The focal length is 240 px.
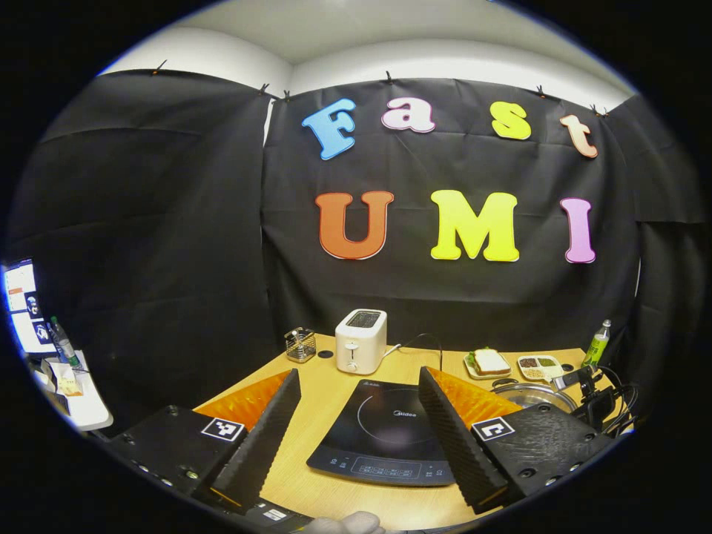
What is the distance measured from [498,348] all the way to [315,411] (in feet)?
2.402

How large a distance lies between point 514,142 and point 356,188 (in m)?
0.692

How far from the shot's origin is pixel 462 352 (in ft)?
2.304

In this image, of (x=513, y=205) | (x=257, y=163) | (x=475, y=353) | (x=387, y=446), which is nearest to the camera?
(x=387, y=446)

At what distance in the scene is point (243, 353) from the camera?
83.9 cm

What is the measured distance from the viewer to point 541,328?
697 mm

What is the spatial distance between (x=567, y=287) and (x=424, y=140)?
2.816 feet

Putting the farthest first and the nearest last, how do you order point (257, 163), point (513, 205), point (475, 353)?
point (257, 163), point (513, 205), point (475, 353)

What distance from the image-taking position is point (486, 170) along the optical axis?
0.719 metres

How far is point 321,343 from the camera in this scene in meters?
0.787

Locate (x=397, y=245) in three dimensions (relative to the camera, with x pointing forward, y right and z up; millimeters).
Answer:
(833, 149, 89)

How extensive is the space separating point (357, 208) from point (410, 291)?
40.2 cm

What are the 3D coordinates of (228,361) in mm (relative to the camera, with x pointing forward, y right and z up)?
(773, -512, -420)

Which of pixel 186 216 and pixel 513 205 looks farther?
pixel 513 205

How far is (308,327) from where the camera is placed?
970 mm

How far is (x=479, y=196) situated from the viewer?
2.428ft

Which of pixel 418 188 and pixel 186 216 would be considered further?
pixel 418 188

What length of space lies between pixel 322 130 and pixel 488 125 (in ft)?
2.270

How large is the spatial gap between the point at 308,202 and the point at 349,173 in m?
0.210

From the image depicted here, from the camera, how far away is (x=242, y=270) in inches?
33.17

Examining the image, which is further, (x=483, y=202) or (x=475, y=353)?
(x=483, y=202)

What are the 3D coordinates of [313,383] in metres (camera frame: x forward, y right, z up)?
(0.538, -0.114, -0.341)

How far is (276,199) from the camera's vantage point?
0.924 meters
